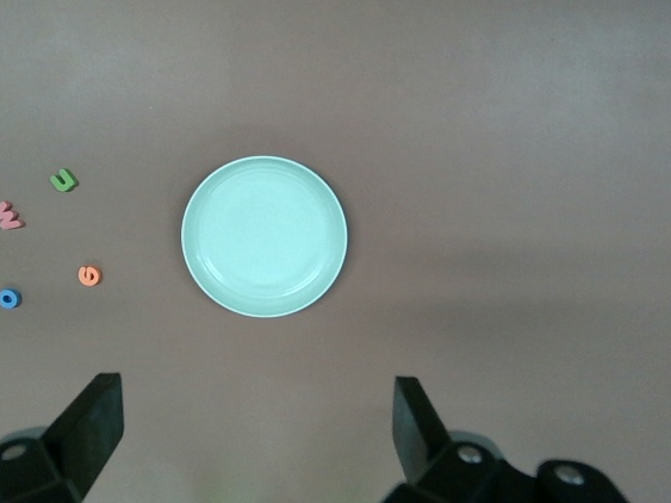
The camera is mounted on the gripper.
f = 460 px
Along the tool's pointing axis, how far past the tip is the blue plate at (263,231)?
The blue plate at (263,231) is 41.2cm ahead.
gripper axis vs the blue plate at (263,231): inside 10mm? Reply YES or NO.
NO
